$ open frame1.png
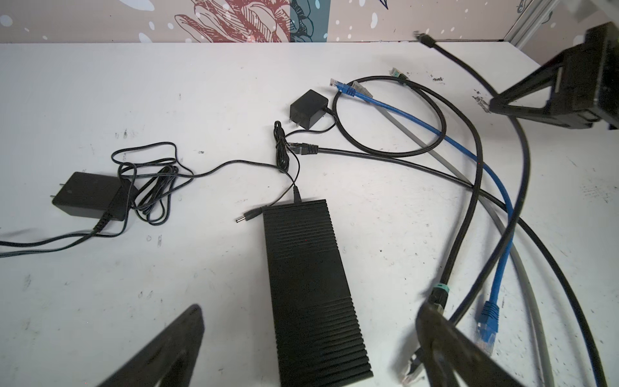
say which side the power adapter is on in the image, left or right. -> left
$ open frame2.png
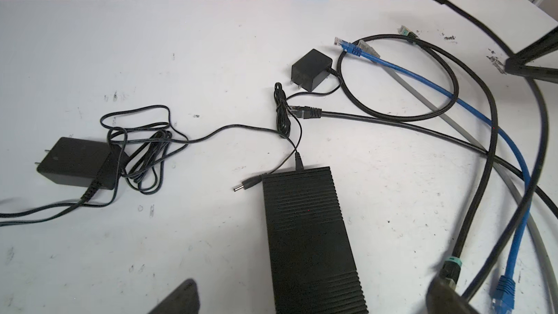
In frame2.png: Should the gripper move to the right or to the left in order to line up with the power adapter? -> left
